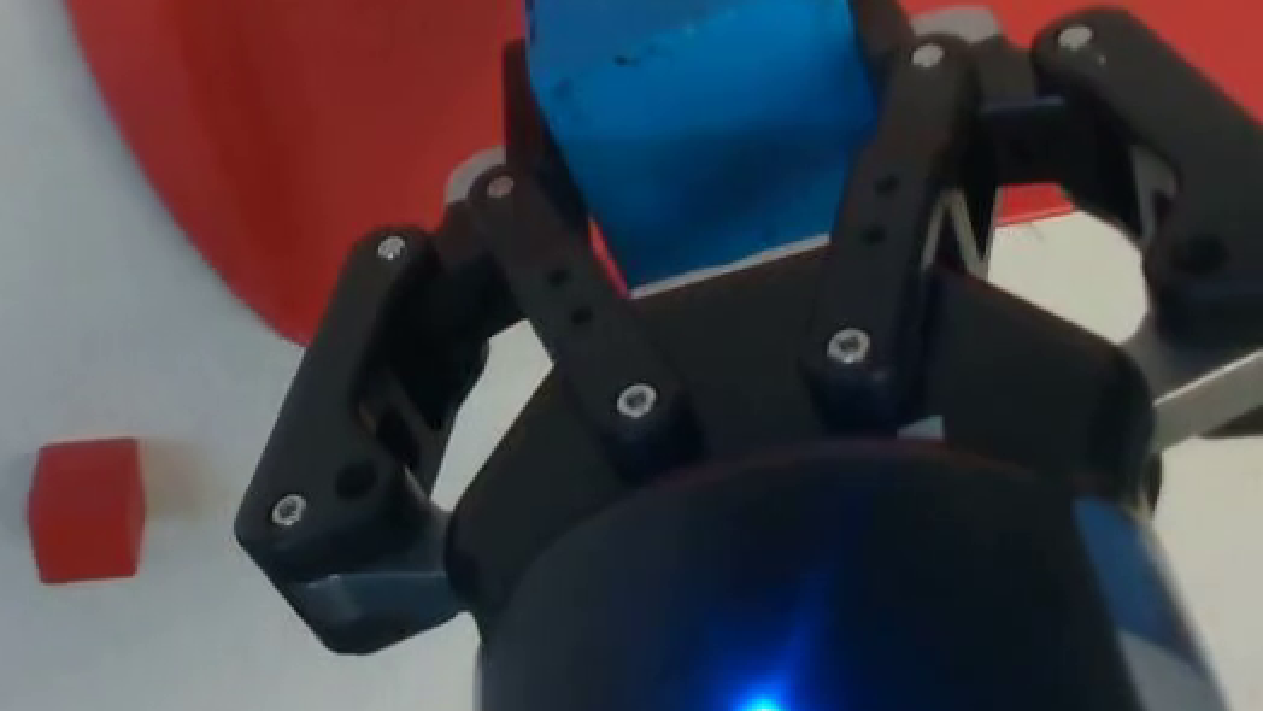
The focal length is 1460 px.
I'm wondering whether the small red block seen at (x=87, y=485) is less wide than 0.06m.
yep
